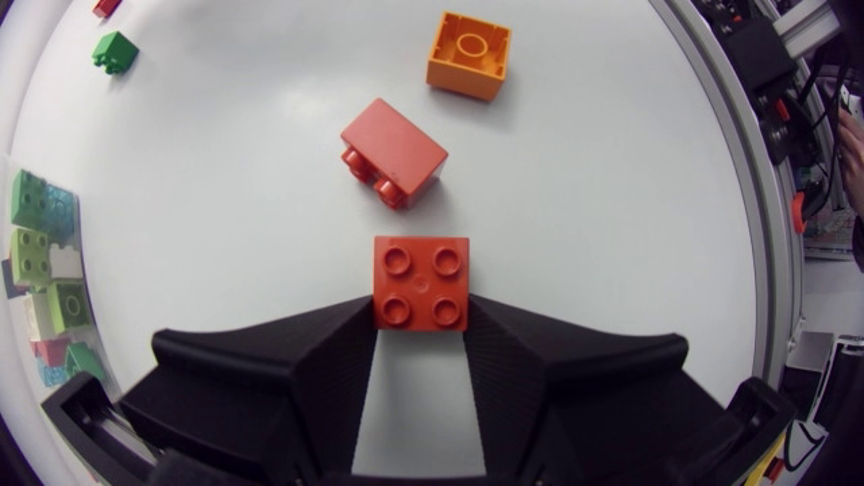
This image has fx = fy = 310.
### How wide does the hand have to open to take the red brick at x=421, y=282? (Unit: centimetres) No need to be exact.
Somewhere near 3 centimeters.

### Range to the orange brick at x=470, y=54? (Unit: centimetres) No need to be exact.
Looks like 11 centimeters.

